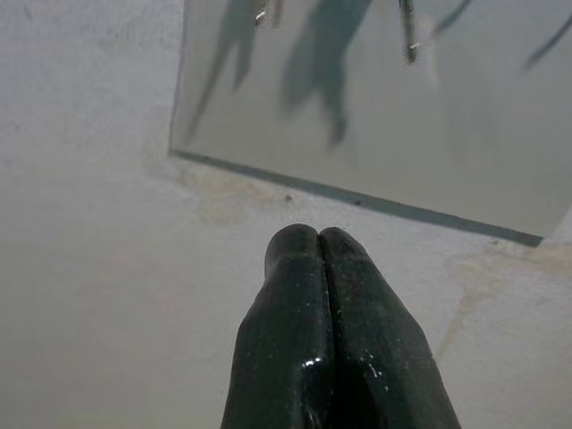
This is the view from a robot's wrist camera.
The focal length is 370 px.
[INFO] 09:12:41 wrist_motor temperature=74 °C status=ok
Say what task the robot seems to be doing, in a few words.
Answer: reaching toward the grey panel
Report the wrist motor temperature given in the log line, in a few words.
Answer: 74 °C
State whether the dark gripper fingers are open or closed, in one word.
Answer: closed
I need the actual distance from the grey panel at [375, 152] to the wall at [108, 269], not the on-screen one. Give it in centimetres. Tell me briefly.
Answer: It's about 23.2 cm.
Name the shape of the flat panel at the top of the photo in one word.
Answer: rectangular
